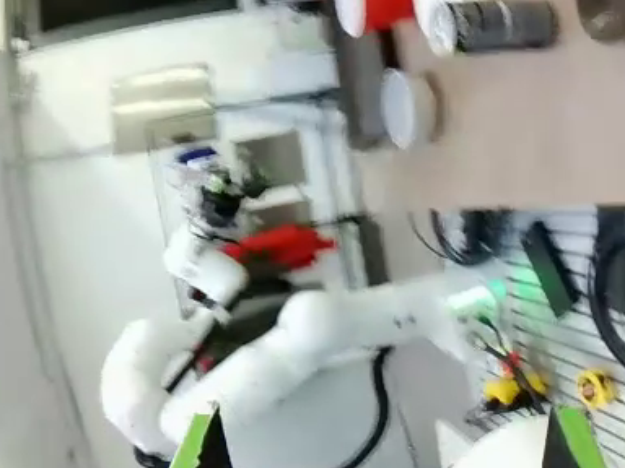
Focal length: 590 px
Estimate the distance from the camera to pixel (x=290, y=137). Measure in feet. Roughly is fine. Roughly 15 ft from the viewpoint.
Compare the can seen at (x=500, y=25) with pixel (x=280, y=39): which one is closer to the camera? The nearer one is the can seen at (x=500, y=25).
Along the viewing direction, how far away is pixel (x=248, y=46)? Measure in feet. Roughly is fine. It's 15 ft away.
